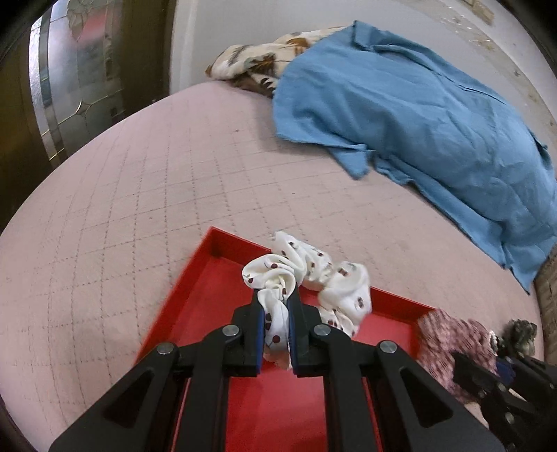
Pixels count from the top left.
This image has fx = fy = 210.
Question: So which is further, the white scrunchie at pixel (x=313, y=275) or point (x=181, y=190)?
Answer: Point (x=181, y=190).

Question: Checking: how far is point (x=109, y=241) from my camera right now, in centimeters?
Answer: 16.5 centimeters.

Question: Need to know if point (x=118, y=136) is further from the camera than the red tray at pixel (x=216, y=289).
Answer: Yes.

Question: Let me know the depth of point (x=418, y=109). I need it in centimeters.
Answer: 30.6 centimeters.

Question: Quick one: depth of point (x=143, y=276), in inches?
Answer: 6.1 inches.

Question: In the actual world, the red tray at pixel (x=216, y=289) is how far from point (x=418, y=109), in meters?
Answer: 0.468 meters.

